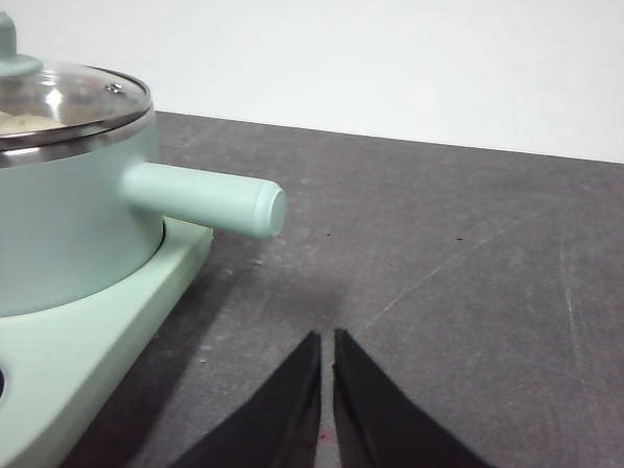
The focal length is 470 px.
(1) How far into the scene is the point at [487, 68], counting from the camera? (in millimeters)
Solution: 644
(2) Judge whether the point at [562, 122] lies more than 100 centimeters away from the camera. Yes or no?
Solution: no
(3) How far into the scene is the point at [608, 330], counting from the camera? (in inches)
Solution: 13.5
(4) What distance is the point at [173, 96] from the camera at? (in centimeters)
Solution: 74.2
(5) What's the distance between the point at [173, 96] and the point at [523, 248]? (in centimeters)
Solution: 56.0
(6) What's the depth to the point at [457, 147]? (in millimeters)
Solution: 697
